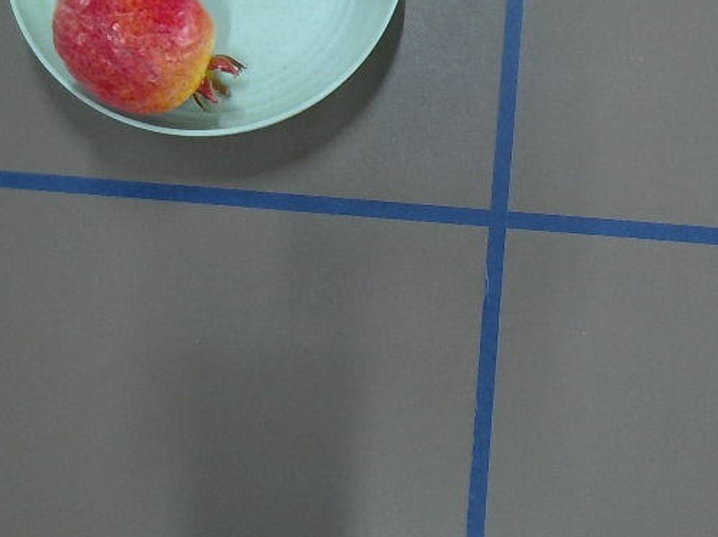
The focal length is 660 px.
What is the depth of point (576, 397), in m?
0.384
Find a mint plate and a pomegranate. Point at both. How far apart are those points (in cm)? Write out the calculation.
Mint plate: pixel (304, 35), depth ~ 38.9 cm
Pomegranate: pixel (135, 36), depth ~ 31.6 cm
Gap in the image plane ~ 7.6 cm
Depth gap = 38.9 - 31.6 = 7.3 cm
Distance = sqrt(gap in the image plane**2 + depth gap**2) = sqrt(7.6**2 + 7.3**2) = 10.5 cm
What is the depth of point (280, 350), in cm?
38.6
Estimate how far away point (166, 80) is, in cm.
32.9
